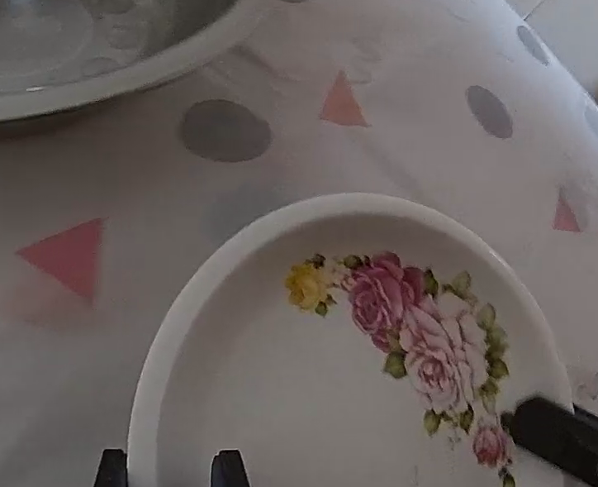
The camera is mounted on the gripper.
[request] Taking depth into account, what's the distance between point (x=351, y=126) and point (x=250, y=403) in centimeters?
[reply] 11 centimeters
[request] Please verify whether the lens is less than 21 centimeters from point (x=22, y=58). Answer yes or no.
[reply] yes
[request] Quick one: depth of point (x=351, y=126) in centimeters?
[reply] 19 centimeters
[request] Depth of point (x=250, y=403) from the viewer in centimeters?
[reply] 13 centimeters
